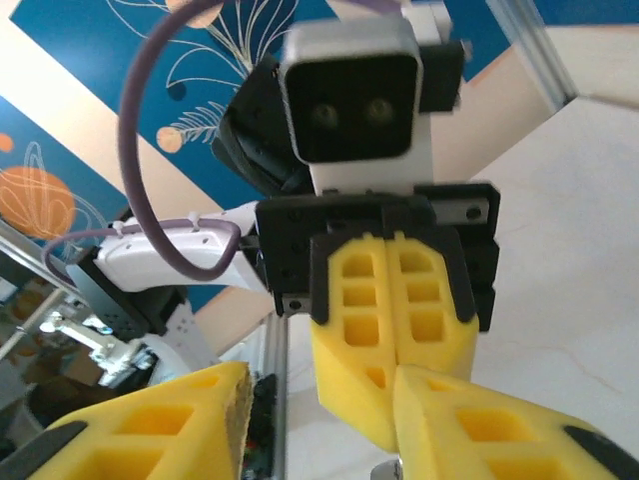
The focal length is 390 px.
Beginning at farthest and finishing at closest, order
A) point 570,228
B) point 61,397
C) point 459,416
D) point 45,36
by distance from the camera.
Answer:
point 61,397 > point 45,36 > point 570,228 > point 459,416

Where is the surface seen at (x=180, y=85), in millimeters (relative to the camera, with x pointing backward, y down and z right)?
(-712, -282, -251)

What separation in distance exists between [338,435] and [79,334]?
3.965ft

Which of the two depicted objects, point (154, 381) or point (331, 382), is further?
point (154, 381)

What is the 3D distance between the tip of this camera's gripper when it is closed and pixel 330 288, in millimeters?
38

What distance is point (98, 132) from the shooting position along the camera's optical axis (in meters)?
0.74

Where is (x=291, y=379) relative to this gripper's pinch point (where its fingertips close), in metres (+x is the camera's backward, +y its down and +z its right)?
(-0.628, 0.223, -0.050)

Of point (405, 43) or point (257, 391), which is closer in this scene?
point (405, 43)

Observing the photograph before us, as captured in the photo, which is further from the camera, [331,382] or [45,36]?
[45,36]

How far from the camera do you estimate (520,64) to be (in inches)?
28.46

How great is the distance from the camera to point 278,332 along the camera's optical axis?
2.849 ft

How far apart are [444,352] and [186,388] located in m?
0.07

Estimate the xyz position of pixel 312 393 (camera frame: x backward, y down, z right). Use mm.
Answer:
(-654, 256, -9)

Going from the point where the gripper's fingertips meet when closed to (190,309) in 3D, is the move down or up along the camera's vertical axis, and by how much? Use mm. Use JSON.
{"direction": "down", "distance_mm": 57}

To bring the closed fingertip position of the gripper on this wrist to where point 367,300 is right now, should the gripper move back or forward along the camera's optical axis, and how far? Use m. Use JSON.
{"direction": "forward", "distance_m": 0.033}

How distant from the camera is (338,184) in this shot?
0.16 meters

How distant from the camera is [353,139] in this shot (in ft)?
0.44

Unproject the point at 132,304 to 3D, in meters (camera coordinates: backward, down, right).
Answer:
(-0.412, 0.068, -0.196)

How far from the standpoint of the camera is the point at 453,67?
4.88 inches

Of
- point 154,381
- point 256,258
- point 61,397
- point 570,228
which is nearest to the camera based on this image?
point 256,258

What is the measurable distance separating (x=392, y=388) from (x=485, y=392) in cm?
3.4

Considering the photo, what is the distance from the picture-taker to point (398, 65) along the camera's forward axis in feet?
0.38

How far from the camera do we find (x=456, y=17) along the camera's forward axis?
26.85 inches

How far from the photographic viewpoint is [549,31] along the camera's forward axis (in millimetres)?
660

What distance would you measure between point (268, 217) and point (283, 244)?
14mm

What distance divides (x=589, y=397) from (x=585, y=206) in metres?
0.27

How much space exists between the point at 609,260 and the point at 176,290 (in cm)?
50.7
